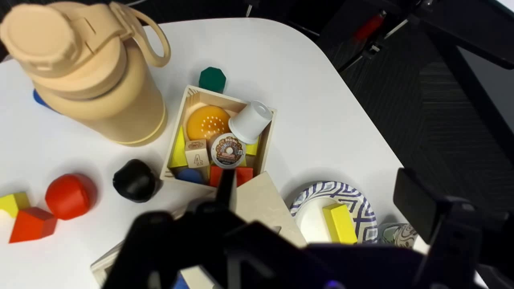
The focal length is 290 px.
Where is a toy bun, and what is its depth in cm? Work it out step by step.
Pixel: (206, 122)
Endpoints: (207, 141), (208, 105)
Apparent span = √((208 - 207)² + (141 - 105)²) = 36 px
Physical span ≈ 5.4 cm
Depth = focal length × physical span / apparent span = 290 × 5.4 / 36 = 43.5 cm
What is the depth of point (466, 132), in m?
1.503
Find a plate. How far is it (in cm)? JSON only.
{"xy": [365, 214], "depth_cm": 47.2}
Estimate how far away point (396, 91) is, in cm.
144.5
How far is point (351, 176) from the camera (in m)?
0.504
